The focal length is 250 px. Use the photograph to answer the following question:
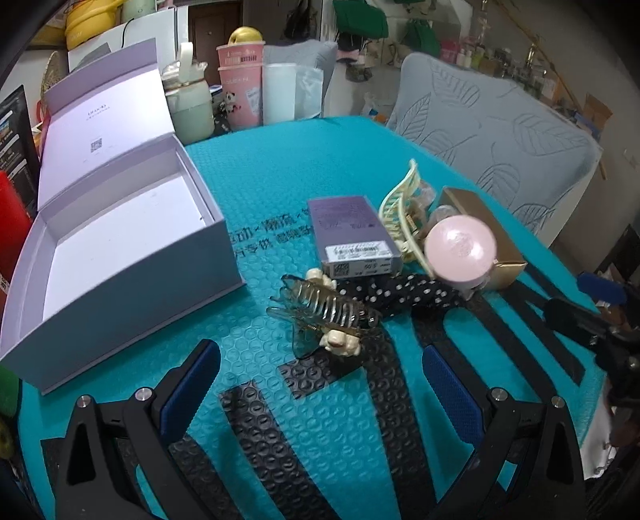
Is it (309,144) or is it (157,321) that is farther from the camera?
(309,144)

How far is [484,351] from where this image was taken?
0.457ft

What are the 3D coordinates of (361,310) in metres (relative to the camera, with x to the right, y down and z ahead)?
(0.022, 0.021, 0.125)

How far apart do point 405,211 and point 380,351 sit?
102 millimetres

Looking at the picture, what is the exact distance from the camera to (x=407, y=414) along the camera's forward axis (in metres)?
0.12

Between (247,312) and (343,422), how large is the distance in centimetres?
8.9

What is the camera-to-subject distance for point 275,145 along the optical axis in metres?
0.31

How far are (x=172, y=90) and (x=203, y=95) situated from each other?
5.7 centimetres

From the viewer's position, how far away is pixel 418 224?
0.549 ft

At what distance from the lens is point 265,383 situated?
12.4 cm

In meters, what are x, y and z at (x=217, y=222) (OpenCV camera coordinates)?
(-0.054, -0.026, 0.122)

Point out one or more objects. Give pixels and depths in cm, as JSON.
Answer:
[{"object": "open lavender box", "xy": [116, 248], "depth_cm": 17.9}, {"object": "purple box", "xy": [352, 236], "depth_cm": 15.4}]

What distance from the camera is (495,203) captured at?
0.845ft

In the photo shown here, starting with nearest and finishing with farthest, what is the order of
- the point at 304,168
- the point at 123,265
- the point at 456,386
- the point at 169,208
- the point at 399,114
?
the point at 456,386, the point at 123,265, the point at 169,208, the point at 304,168, the point at 399,114

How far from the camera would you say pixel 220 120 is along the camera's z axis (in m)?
0.45

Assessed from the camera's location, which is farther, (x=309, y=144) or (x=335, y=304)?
(x=309, y=144)

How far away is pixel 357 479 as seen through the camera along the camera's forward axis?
91 millimetres

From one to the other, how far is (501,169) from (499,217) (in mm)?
138
